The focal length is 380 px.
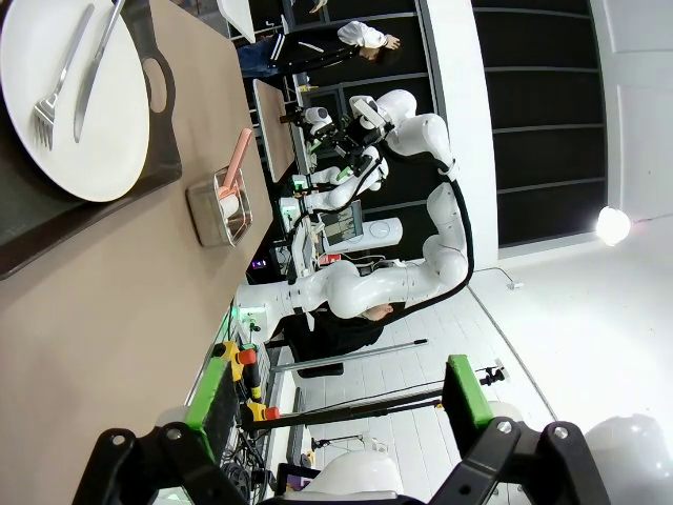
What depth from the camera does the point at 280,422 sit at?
0.856m

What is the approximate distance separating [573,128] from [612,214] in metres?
2.448

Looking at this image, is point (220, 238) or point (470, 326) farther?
point (470, 326)

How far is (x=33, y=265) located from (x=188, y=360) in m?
0.286

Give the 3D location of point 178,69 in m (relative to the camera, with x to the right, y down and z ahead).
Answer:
(-0.281, -0.338, 0.588)

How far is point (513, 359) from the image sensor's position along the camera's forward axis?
321.7 centimetres

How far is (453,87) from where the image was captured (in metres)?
4.285

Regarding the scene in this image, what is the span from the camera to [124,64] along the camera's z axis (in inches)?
14.62

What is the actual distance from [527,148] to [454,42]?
1.696m

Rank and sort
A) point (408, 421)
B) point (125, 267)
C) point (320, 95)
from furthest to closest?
point (320, 95)
point (408, 421)
point (125, 267)

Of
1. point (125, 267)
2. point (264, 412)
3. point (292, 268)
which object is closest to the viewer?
point (125, 267)

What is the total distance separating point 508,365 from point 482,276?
1821 millimetres

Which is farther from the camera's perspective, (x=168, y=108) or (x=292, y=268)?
(x=292, y=268)

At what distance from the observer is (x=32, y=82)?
0.218 meters

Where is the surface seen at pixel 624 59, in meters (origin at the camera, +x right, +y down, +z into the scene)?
(3.803, -2.619, 3.472)

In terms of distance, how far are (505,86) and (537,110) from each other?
0.570 meters

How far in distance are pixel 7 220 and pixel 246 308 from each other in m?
0.940

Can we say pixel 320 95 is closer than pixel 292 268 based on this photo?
No

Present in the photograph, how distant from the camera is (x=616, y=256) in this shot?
13.851 feet

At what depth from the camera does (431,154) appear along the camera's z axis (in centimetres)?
91.9

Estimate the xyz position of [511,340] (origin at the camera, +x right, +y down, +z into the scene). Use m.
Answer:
(1.764, 0.815, 3.482)

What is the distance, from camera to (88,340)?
0.293 meters

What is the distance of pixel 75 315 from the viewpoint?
0.281m
